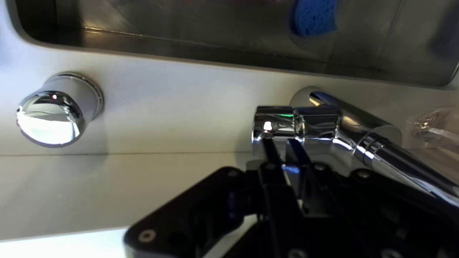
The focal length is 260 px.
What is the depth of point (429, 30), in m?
0.535
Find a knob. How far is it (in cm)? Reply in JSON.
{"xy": [274, 124], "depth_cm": 22.4}
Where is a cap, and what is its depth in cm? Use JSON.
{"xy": [59, 109], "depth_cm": 17.7}
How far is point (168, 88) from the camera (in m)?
0.250
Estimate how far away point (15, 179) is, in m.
0.206
